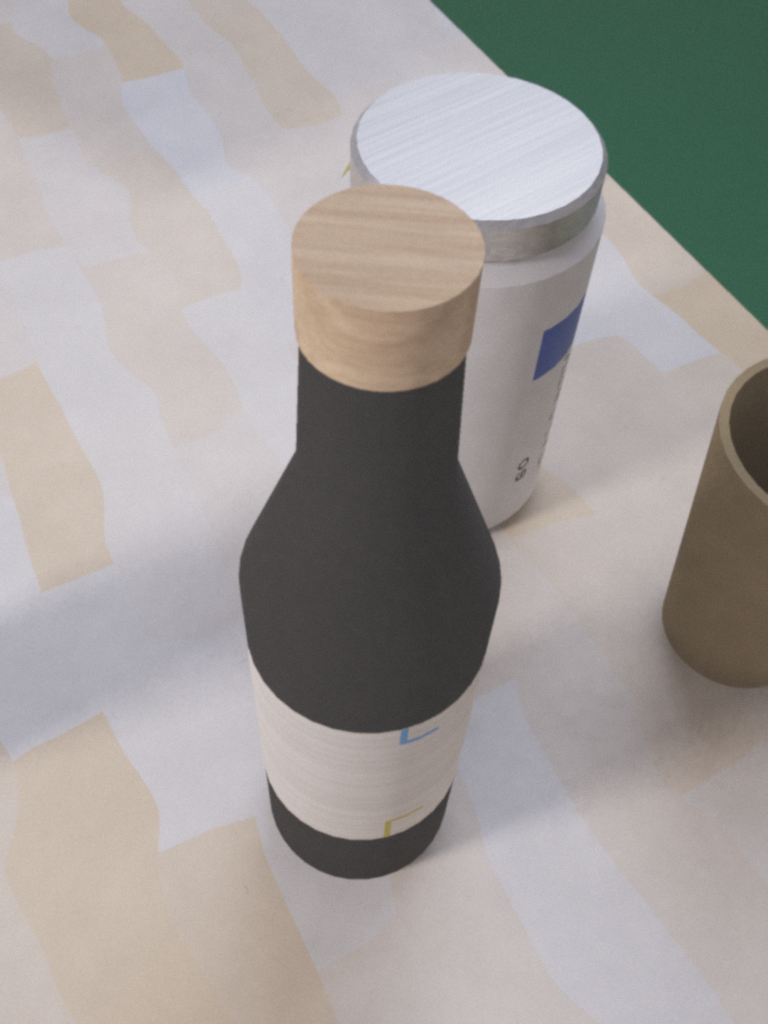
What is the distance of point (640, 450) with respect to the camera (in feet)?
1.433

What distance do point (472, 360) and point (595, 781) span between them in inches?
5.90

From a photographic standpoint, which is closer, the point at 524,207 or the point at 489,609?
the point at 489,609

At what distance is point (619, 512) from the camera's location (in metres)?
0.417

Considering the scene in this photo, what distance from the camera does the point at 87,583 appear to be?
0.387m

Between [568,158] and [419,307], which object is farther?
[568,158]

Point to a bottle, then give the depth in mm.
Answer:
(372, 537), 192 mm

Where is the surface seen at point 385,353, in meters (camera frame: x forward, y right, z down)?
(0.155, 0.000, -0.024)

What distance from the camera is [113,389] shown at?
445 mm

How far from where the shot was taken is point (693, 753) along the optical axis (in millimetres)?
357

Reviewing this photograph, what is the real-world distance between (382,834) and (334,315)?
0.612ft

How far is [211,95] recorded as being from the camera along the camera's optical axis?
57.8 centimetres

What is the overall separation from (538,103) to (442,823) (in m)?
0.234

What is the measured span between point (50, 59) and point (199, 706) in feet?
1.399

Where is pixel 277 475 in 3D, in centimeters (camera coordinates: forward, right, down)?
(42.1, -4.4, -1.5)

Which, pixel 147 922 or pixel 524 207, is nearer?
pixel 524 207

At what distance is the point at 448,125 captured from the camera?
30.8 cm

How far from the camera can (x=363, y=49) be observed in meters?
0.613
